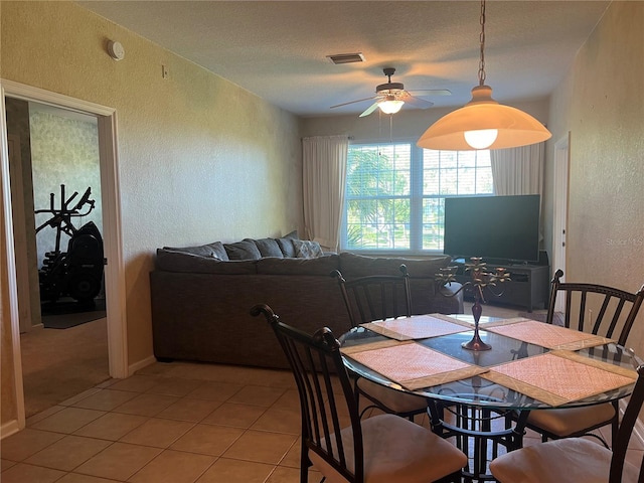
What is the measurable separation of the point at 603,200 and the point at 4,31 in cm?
391

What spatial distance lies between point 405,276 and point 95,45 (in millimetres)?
2657

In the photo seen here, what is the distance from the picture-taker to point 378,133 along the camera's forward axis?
690 centimetres

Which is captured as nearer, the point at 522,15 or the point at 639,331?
the point at 639,331

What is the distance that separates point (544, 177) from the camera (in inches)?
241

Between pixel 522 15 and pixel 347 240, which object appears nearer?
pixel 522 15

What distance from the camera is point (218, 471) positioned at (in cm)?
228

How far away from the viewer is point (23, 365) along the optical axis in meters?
3.85

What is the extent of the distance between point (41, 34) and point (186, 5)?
906 mm

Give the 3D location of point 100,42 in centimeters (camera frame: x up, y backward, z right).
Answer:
(140, -329, -157)

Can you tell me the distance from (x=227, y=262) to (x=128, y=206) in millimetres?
863

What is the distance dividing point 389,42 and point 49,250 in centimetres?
521

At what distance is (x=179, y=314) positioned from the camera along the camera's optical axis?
3768mm

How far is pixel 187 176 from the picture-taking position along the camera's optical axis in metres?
4.30

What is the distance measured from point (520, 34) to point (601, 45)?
1.94ft

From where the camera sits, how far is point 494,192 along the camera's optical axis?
21.0ft

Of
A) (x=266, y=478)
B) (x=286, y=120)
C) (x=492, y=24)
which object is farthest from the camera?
(x=286, y=120)

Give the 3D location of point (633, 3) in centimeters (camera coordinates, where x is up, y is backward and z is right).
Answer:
(137, -268, 179)

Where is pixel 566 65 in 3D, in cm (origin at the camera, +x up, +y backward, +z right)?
(172, -457, 240)

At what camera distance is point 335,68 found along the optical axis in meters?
4.55

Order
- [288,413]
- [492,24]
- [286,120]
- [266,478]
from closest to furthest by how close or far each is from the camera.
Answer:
[266,478] → [288,413] → [492,24] → [286,120]

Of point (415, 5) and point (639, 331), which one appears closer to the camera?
point (639, 331)

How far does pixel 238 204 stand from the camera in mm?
5277
